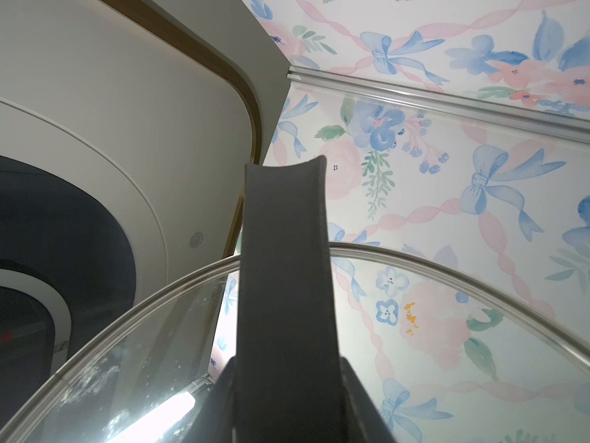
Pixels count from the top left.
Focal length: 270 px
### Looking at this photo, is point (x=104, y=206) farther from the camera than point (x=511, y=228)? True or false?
true

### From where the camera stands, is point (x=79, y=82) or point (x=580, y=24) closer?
point (x=580, y=24)

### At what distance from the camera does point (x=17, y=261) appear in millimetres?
approx. 1025 millimeters

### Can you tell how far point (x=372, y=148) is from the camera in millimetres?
approx. 700 millimeters

